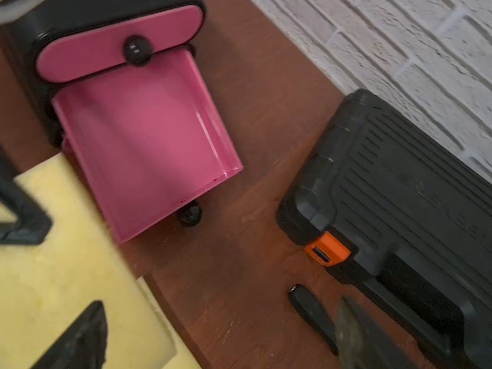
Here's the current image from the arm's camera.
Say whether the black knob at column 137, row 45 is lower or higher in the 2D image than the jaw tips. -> higher
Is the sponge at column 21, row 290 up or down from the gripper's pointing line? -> down
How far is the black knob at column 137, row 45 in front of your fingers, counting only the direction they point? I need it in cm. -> 24.7 centimeters
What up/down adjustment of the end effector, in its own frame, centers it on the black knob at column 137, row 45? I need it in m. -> up by 0.032 meters
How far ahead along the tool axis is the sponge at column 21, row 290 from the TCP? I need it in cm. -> 2.8 centimeters
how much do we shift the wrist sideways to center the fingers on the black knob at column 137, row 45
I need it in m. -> left by 0.088 meters
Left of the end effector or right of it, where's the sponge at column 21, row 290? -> left
